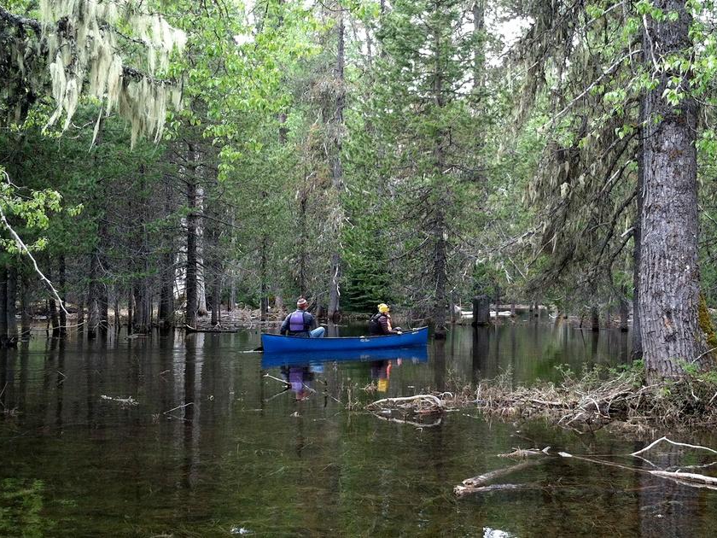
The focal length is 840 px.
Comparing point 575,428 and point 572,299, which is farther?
point 572,299

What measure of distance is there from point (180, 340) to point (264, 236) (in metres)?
7.18

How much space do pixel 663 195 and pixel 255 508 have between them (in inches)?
261

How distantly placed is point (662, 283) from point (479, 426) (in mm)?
2901

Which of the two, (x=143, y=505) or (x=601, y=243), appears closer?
(x=143, y=505)

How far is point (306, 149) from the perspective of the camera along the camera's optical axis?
3509 cm

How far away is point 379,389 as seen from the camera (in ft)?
46.3

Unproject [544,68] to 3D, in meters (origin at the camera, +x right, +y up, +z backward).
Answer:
(2.78, 3.00, -12.39)

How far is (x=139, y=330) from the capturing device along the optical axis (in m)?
31.6

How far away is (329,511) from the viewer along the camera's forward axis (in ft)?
20.4

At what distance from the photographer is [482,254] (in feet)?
61.3

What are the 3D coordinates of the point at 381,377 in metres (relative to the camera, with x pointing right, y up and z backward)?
(0.47, -2.13, -16.49)

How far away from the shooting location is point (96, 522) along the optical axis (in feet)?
19.5

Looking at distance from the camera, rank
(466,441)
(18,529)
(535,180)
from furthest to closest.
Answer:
(535,180) → (466,441) → (18,529)

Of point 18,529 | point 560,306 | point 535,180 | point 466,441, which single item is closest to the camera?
point 18,529

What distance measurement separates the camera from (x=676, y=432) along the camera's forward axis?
372 inches

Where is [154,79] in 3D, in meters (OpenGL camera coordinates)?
(-2.44, 2.27, -10.23)

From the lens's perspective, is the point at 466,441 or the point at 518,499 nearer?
the point at 518,499

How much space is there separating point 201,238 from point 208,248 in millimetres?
453

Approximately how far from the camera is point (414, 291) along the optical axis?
103 ft

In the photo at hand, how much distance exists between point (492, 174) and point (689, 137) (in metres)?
19.9

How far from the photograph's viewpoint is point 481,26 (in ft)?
113

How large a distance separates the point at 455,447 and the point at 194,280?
24.2 metres
